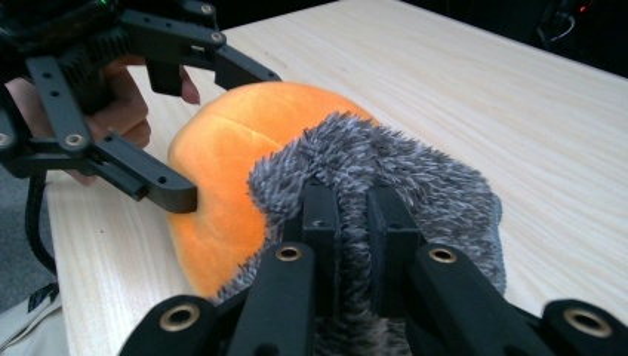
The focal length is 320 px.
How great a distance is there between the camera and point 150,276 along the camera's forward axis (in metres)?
0.218

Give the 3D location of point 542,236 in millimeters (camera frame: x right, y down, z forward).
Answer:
(166, 43, 232)

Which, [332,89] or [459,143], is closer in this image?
[459,143]

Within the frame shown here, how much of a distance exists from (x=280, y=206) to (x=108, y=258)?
0.197 metres

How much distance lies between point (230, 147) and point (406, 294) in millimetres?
88

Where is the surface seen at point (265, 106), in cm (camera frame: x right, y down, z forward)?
(-2.1, -3.1, 14.1)

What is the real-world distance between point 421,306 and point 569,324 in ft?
0.078

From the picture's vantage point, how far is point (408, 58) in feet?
1.439

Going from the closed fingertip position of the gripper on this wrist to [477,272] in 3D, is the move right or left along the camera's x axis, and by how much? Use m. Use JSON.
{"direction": "right", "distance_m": 0.023}

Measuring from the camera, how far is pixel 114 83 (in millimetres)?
200

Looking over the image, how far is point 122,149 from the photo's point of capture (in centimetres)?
13.1

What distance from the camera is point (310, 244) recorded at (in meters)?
0.073

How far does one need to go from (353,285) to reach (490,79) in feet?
1.318

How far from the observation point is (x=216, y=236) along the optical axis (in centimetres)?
12.6

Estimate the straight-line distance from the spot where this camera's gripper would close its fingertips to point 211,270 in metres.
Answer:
0.063

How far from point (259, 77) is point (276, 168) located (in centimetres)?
8.6

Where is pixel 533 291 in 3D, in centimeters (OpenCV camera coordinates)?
(14.0, 7.2, 20.3)

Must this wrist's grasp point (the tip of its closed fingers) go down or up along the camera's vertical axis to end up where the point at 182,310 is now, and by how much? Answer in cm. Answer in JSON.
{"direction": "down", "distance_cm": 1.8}

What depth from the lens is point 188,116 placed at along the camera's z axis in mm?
354

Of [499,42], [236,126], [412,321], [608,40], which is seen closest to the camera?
[412,321]

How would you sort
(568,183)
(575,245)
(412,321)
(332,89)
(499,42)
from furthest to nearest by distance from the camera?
(499,42)
(332,89)
(568,183)
(575,245)
(412,321)

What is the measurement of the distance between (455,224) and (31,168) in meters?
0.161

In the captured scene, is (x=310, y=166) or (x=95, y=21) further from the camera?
(x=95, y=21)

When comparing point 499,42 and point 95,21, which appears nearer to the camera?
point 95,21

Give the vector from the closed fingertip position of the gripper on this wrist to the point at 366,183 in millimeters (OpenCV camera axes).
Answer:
(7, -5, -17)

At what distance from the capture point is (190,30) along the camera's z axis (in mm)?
165

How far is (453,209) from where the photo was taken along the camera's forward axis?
101 mm
